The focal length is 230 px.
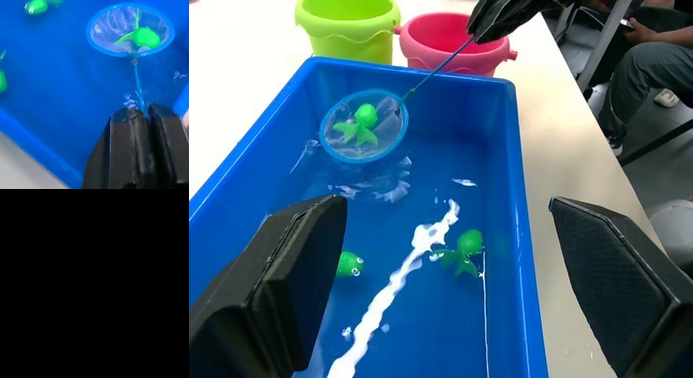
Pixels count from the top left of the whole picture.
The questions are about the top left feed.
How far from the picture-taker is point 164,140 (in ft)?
0.20

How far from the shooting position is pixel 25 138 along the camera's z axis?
0.14 m

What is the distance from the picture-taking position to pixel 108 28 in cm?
20.1

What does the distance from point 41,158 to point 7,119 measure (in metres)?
0.03

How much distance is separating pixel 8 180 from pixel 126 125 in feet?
0.58

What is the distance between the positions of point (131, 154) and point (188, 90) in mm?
107

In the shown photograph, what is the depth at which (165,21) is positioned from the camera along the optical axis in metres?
0.19

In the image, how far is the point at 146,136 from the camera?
70 millimetres

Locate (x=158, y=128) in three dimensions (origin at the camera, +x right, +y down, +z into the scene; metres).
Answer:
(0.020, 0.011, 0.068)

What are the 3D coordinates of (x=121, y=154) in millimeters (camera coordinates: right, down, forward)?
(7, 16, 59)

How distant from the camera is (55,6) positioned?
0.27 metres

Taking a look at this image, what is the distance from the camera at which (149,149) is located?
0.07m

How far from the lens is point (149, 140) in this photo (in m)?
0.07

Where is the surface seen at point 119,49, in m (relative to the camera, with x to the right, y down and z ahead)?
(0.021, -0.038, 0.194)

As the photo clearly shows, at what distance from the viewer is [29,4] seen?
257 millimetres
